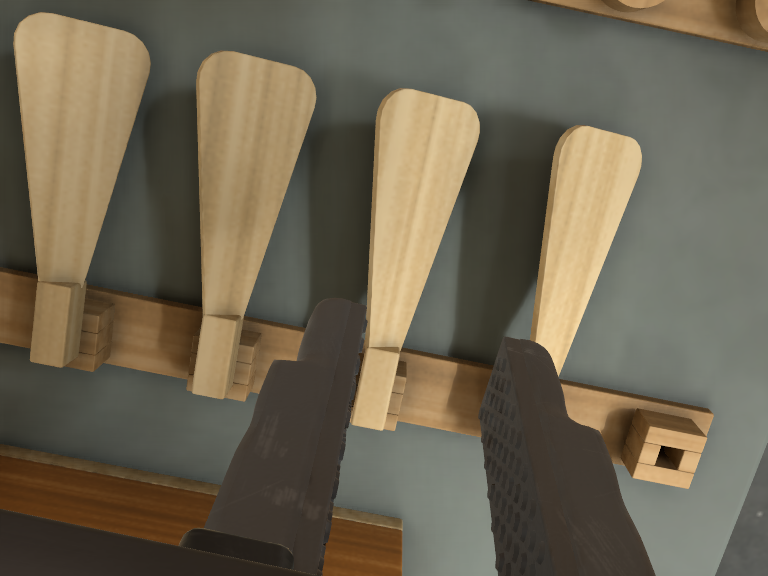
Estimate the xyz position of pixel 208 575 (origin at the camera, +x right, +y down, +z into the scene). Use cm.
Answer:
(-1.5, 2.5, 6.0)

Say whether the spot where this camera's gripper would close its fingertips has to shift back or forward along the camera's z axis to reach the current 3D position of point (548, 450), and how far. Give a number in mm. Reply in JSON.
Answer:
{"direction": "back", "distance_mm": 40}

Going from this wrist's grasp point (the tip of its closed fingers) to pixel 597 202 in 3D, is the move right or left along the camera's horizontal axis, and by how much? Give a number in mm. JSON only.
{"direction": "right", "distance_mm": 64}

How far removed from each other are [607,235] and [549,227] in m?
0.030

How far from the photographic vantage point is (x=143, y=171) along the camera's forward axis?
0.267 m

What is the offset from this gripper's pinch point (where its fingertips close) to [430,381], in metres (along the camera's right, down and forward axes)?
(0.010, 0.022, 0.129)

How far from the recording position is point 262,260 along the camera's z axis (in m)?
0.252

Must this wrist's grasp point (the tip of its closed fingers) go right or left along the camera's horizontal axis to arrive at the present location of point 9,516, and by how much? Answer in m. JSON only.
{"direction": "left", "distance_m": 0.041}

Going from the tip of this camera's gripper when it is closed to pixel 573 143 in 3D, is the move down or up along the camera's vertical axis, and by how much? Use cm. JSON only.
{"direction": "up", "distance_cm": 6.2}

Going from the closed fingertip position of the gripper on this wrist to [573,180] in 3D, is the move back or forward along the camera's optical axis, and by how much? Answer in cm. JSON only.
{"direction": "forward", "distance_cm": 7.9}

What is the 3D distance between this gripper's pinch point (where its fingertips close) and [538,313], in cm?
10.0

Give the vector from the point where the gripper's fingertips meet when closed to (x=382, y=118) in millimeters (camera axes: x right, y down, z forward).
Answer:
(-9, -69, 71)

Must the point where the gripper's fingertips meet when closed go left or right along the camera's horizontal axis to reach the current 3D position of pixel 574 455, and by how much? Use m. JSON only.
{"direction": "right", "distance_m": 0.021}

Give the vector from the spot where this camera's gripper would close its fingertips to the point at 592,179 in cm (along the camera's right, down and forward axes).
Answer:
(6.1, -5.2, 8.4)

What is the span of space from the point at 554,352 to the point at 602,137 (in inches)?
2.98

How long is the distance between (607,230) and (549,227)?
0.029 metres

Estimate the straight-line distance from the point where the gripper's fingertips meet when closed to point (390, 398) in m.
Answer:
0.118

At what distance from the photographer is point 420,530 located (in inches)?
12.08

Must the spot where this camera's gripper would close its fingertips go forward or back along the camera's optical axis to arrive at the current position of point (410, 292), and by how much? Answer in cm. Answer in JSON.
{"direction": "forward", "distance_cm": 9.9}

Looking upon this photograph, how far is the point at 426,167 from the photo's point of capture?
0.238m
